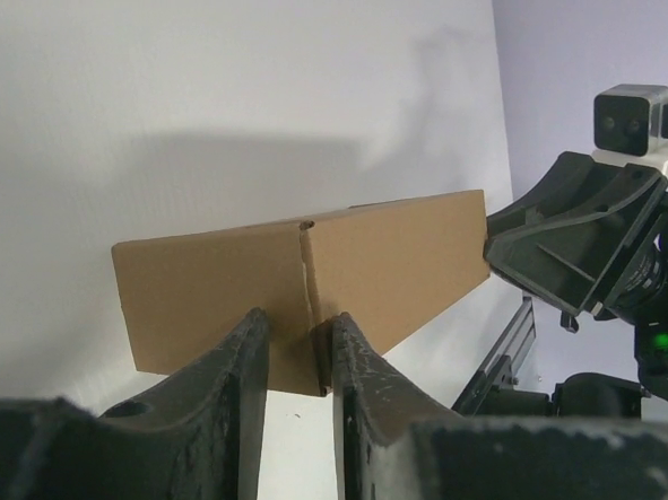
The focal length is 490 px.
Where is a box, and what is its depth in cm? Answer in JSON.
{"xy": [380, 261], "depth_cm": 17.0}
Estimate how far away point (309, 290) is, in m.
0.138
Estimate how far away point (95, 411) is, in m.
0.177
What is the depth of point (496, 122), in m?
0.644
